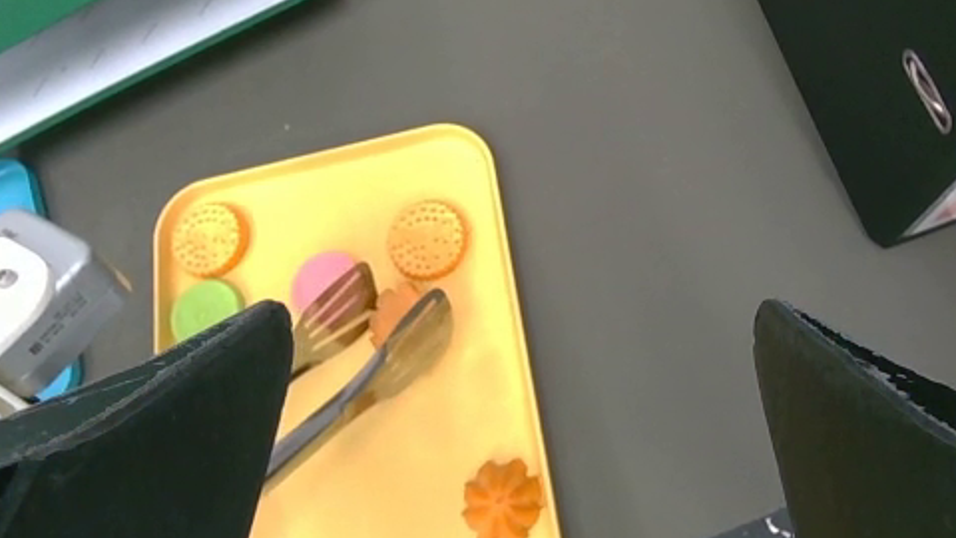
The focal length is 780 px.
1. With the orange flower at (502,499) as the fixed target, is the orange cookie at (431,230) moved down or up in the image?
Down.
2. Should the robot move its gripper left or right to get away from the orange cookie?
Right.
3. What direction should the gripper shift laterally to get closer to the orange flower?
Left.
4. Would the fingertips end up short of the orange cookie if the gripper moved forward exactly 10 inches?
No.
